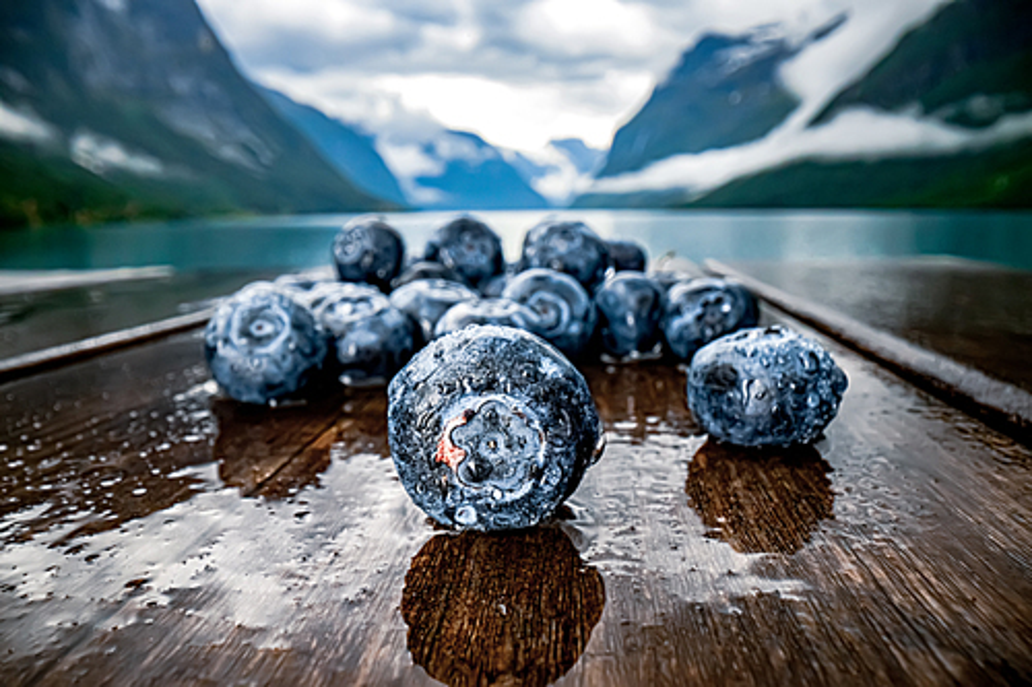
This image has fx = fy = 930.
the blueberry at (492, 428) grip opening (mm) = 16
